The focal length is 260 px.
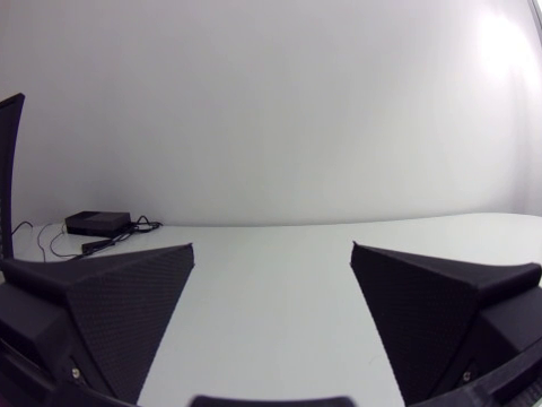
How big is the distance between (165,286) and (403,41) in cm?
91.5

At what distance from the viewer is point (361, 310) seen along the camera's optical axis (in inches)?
14.35

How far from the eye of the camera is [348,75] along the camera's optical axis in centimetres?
67.9

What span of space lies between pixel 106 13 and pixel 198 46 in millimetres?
456

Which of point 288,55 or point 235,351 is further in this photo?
point 288,55

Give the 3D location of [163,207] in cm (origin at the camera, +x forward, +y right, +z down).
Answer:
(80.2, -35.8, 1.7)

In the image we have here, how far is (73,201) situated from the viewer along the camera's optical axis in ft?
2.653

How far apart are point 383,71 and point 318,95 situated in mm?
231

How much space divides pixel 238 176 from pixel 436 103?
2.319 ft

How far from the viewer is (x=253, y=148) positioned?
0.746 meters

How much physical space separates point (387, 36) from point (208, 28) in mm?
577

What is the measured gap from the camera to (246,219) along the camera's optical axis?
805 millimetres

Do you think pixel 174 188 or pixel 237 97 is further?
pixel 174 188

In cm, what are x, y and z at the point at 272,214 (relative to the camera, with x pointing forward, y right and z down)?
(79.7, 0.5, 3.3)

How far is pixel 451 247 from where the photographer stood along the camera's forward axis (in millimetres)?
528

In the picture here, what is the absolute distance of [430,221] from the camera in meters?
0.737

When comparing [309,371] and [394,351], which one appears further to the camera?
[309,371]

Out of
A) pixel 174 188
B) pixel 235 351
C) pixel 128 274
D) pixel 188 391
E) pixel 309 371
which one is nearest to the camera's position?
pixel 128 274

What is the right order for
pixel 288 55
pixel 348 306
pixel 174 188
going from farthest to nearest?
pixel 174 188 > pixel 288 55 > pixel 348 306

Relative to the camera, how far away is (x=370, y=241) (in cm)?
62.8

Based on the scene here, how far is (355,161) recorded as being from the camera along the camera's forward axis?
0.748 m

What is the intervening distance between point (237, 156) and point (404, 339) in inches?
28.59

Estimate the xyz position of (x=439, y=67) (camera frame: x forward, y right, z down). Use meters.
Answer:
(0.650, 0.586, -0.454)
